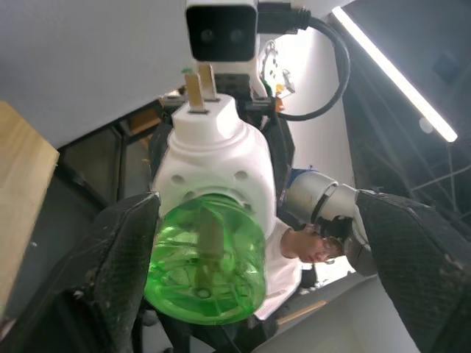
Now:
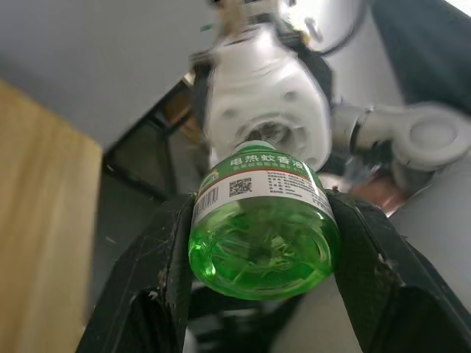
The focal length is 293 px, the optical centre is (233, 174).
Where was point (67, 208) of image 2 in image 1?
[2, 215]
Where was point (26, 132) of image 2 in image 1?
out of view
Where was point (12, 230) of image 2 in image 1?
out of view
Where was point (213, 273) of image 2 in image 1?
on the gripper
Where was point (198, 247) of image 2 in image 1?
moved
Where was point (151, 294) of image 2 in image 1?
on the gripper
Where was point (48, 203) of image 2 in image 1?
out of view
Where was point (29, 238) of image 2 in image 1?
out of view
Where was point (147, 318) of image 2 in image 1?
on the gripper
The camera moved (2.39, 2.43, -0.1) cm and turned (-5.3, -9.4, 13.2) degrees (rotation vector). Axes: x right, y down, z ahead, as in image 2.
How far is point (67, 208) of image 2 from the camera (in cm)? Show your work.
Same point in image 1: (2, 215)
Lens distortion: small
With the camera's turn undone = (2, 215) rotated by (5.3, 9.4, -13.2) degrees = (84, 226)
Parallax in y = 226 - 208 = 18 px
Pixels from centre = 226 - 174 = 52 px
Depth = (focal length * move down - pixels from centre * move ahead) / parallax = (293 * 2.43 - 52 * (-0.1)) / 18 = (711.99 - (-5.2)) / 18 = 717.19 / 18 = 39.8 cm
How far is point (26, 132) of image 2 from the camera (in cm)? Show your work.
Same point in image 1: out of view, so can't triangulate
Estimated depth ≈ 44.4 cm
